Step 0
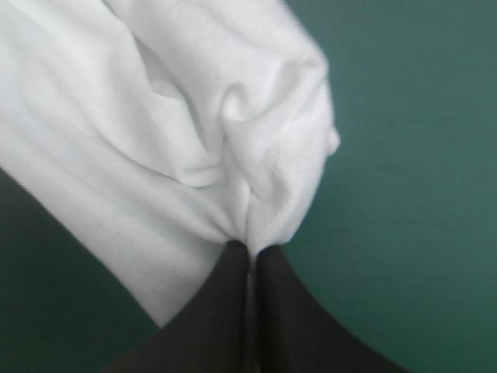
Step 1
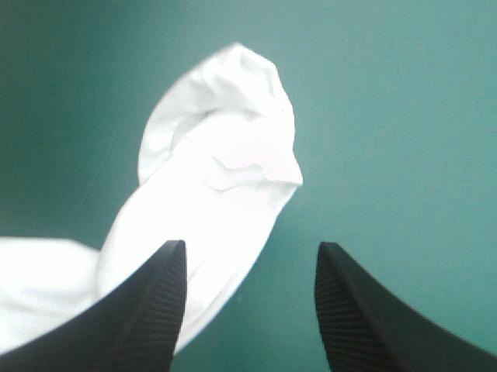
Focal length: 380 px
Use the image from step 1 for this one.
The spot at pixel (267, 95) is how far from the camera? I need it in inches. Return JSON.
{"value_in": 8.9}
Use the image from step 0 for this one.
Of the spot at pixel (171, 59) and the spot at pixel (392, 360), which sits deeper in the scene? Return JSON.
{"value": "spot at pixel (392, 360)"}
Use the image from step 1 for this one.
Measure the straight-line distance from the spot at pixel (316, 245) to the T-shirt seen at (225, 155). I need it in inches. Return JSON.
{"value_in": 3.1}
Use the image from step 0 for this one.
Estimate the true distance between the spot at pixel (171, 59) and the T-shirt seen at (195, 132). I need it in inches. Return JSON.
{"value_in": 1.2}
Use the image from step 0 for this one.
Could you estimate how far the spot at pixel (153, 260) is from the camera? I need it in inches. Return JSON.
{"value_in": 5.9}
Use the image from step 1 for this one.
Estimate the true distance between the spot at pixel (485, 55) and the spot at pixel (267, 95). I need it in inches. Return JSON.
{"value_in": 5.5}
